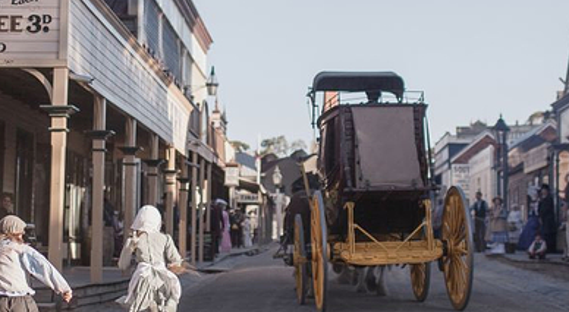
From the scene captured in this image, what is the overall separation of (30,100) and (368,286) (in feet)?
24.0

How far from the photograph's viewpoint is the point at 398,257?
42.7 feet

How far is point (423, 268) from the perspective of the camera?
14.7 meters

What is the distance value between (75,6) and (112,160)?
12.6 meters

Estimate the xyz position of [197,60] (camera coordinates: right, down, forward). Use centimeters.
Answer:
(-298, -326, 3585)

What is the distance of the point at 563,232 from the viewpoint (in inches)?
1003

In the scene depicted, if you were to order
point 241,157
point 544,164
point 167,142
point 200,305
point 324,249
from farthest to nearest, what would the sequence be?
point 241,157 → point 544,164 → point 167,142 → point 200,305 → point 324,249

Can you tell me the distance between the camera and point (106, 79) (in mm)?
16298

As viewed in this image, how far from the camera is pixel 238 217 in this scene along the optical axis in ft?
156

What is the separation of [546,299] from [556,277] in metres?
4.25

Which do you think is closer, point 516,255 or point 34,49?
point 34,49

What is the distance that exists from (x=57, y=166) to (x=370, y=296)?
5.34m

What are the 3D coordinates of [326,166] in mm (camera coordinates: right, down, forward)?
(600, 147, 14974)

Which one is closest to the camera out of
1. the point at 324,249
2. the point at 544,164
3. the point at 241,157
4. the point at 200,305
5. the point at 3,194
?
the point at 324,249

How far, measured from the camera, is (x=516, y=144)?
155ft

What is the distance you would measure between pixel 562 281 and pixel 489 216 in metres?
21.1

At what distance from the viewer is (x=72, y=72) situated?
14.1 metres

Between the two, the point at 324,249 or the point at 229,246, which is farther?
the point at 229,246

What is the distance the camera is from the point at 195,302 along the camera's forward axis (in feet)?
52.6

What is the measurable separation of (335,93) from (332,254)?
439cm

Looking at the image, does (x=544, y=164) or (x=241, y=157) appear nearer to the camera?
(x=544, y=164)

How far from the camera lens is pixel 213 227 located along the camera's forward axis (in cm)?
3153

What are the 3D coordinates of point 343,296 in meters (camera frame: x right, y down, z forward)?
(0.92, 2.18, 16.18)
